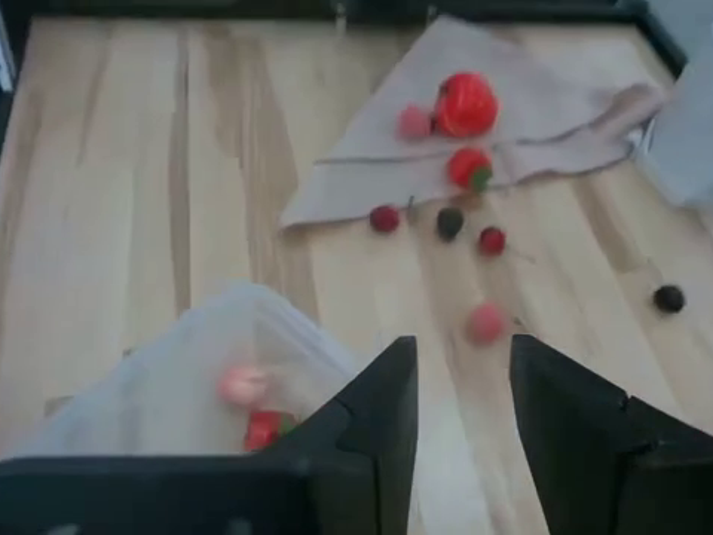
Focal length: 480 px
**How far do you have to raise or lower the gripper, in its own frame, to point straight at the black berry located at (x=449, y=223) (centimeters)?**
Down by 5.4 cm

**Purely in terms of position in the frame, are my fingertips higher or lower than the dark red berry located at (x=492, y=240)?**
Lower

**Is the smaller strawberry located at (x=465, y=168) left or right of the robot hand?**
Right

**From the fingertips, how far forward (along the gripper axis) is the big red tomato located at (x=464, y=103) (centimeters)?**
38.5 cm

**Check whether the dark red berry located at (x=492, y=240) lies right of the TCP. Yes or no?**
Yes

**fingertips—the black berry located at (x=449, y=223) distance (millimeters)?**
314 mm

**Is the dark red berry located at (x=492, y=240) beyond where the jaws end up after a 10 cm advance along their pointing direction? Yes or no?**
Yes

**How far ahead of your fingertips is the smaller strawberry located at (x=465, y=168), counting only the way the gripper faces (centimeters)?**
34.6 cm

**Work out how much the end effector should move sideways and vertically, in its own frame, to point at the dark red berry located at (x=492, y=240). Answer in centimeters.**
Right by 5.2 cm / down by 6.6 cm

